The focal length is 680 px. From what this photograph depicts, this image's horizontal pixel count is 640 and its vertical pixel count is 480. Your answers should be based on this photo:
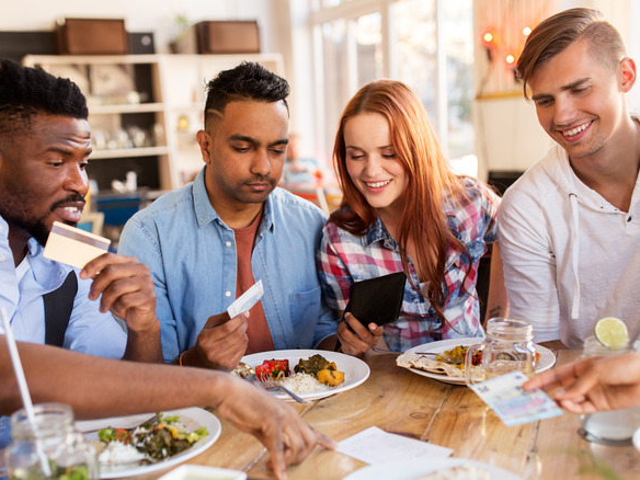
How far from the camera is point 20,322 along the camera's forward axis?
1596 millimetres

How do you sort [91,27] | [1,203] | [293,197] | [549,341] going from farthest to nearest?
[91,27] → [293,197] → [549,341] → [1,203]

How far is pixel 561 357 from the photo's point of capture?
5.59ft

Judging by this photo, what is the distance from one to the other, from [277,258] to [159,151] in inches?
191

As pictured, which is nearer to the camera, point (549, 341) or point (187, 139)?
point (549, 341)

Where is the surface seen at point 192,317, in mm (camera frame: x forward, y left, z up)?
(2197, 414, -250)

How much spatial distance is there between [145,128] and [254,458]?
6228 millimetres

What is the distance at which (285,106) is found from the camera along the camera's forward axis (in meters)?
2.24

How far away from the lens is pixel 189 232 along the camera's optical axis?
219 cm

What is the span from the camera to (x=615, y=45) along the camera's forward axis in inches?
79.1

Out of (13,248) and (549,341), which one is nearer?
(13,248)

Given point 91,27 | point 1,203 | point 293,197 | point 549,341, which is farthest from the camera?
point 91,27

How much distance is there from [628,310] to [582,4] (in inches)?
112

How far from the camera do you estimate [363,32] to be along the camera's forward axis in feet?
22.9

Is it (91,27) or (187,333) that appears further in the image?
(91,27)

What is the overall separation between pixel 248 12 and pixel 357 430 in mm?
6867

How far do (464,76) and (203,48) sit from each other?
259cm

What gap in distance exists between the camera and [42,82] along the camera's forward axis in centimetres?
157

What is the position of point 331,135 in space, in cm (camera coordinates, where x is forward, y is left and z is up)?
(768, -13, 117)

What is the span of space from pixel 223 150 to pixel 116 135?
16.1 feet

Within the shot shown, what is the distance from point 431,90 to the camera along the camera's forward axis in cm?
627

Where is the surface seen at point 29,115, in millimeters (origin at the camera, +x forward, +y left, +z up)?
(1540, 667, 285)

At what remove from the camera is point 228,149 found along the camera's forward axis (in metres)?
2.16
